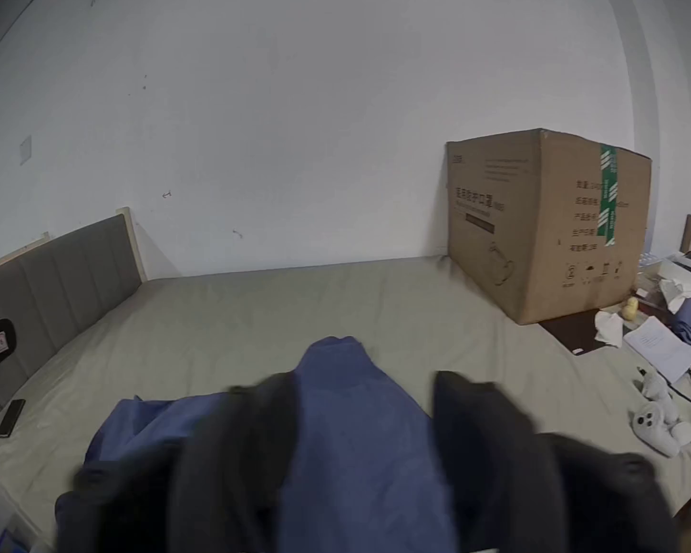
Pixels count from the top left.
Please report the distance between the lens and point (246, 340). No need to be exact. I'd say 66 cm.
Please report the distance between the lens and point (351, 230). No need to be exact. I'd say 114 cm.
Please report the distance between the lens and point (557, 328). No need to be exact. I'd say 56 cm.
Please report the distance between the lens and point (374, 362). No need to be exact. I'd say 55 cm.
Please report the distance between the lens and point (313, 47). No need to be exact. I'd say 82 cm.
Please report the distance between the lens and point (310, 241). No need to be exact. I'd say 115 cm.
